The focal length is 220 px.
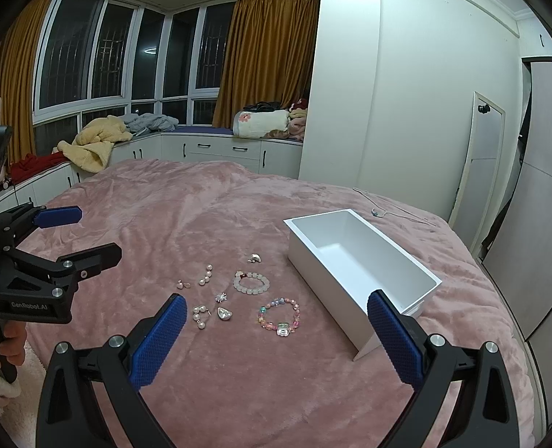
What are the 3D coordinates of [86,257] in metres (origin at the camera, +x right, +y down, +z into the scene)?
(-0.126, 0.021, 0.107)

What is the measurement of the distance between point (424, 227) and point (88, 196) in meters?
1.298

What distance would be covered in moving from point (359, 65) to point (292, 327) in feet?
4.636

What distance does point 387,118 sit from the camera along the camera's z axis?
1184mm

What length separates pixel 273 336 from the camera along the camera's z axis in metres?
0.324

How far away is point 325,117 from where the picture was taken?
1.248 m

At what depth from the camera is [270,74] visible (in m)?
1.906

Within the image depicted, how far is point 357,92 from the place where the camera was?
3.692 feet

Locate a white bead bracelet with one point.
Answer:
(251,282)

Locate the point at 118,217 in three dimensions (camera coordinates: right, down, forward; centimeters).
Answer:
(-46.8, -2.2, 54.3)

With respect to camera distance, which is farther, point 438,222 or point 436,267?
point 438,222

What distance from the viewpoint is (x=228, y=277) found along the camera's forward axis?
1.401 ft

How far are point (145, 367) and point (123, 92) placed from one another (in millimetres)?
2844

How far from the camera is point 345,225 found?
0.537 meters

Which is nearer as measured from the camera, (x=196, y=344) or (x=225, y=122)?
(x=196, y=344)

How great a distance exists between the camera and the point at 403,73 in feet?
3.333

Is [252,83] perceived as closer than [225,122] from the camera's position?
Yes

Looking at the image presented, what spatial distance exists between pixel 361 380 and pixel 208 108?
2744 millimetres

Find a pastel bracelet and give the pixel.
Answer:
[279, 315]
